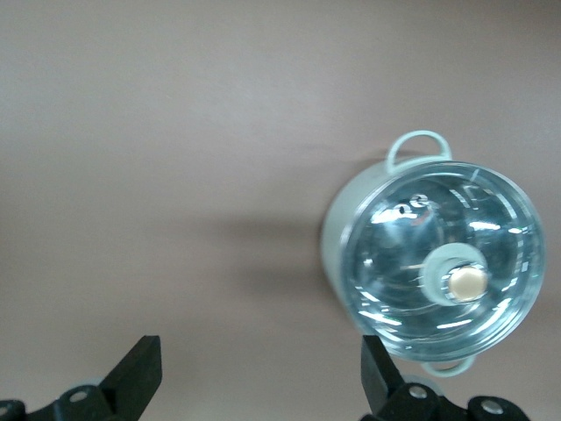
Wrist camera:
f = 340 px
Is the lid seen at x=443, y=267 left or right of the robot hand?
right
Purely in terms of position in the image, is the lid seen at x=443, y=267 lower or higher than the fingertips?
higher
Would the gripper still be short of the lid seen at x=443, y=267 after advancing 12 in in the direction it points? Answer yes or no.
no
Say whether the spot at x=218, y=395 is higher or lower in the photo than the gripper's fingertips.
lower
